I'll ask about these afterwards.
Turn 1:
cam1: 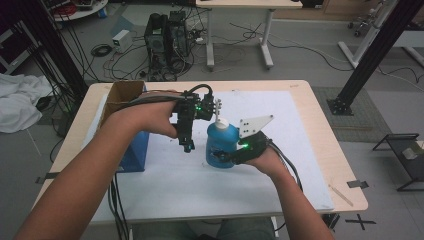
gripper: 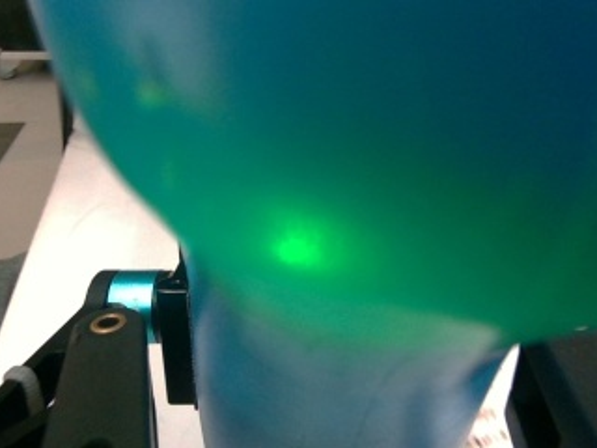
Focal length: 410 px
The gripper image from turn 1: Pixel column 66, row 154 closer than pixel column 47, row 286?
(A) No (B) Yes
A
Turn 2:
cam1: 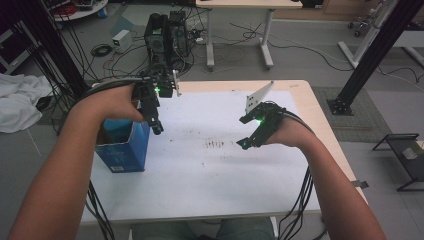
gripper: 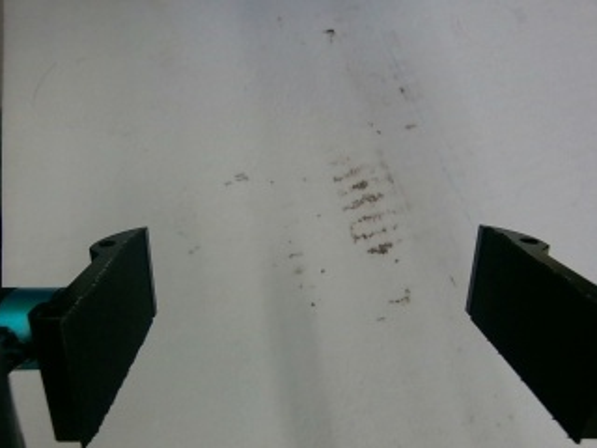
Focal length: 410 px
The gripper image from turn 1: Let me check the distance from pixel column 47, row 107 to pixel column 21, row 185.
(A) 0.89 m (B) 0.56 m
B
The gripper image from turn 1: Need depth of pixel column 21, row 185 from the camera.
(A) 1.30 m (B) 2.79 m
A
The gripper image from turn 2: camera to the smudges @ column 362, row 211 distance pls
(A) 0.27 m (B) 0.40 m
A
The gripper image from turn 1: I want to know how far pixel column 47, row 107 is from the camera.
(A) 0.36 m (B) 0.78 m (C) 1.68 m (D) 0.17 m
C
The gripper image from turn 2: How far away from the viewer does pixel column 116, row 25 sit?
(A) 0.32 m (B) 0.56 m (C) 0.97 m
A
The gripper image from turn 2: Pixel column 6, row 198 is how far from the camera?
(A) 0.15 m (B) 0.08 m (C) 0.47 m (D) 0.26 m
D
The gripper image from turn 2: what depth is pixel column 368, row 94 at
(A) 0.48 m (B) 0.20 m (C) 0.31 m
C
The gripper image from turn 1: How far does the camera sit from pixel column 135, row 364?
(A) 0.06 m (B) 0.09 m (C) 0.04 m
A
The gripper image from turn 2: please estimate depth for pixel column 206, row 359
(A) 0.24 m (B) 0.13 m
A
